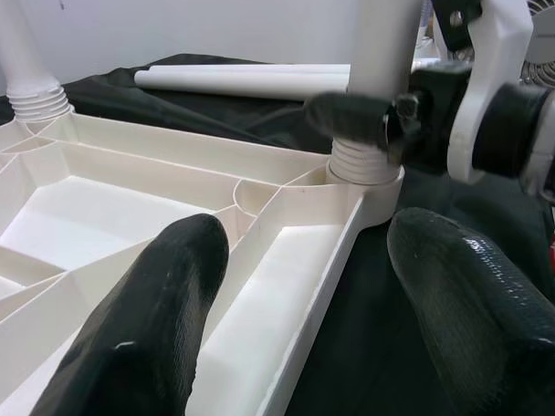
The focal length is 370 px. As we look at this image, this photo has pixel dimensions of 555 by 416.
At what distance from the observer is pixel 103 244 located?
250 millimetres

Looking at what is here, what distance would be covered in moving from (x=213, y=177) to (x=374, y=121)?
126 mm

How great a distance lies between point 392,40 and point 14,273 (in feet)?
0.839

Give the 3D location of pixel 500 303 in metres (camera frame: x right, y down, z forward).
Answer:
(0.037, 0.016, 0.061)

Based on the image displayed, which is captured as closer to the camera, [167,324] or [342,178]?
[167,324]

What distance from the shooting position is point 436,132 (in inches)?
7.00

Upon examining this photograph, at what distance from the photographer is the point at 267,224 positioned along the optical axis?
0.235 m

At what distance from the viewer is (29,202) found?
305 mm

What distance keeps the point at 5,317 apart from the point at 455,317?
0.182m

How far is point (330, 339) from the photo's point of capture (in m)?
0.190

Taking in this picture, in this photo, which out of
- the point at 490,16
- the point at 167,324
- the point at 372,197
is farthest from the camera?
the point at 372,197

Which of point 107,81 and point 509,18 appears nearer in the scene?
point 509,18

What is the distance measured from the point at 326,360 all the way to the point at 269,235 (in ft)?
0.282

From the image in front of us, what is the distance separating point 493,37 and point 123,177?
0.880ft

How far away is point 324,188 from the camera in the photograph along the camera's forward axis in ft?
0.802

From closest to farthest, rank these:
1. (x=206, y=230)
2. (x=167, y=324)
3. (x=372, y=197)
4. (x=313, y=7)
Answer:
(x=167, y=324)
(x=206, y=230)
(x=372, y=197)
(x=313, y=7)

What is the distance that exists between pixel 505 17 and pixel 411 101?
0.047 m

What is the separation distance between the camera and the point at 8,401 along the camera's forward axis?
161mm

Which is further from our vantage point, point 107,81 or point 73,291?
point 107,81

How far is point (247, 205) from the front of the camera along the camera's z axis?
0.262 metres

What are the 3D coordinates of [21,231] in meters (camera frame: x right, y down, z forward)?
(-0.188, 0.017, 0.270)

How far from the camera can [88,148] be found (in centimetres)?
30.9

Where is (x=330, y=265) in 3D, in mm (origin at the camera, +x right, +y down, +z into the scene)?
(28, 30, 192)
